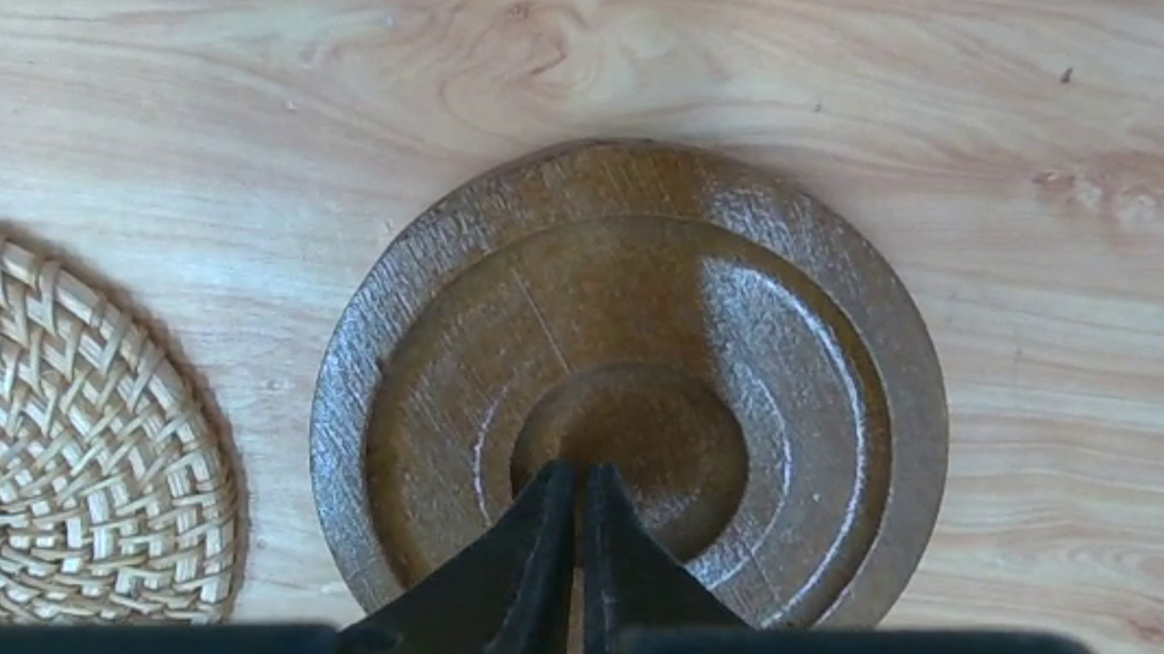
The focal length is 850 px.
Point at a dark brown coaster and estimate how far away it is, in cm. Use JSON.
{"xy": [648, 308], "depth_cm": 14.0}
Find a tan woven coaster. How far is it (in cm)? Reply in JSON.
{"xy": [81, 500], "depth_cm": 15.1}
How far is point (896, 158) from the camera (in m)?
0.141
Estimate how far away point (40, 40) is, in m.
0.131
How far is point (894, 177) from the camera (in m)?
0.142
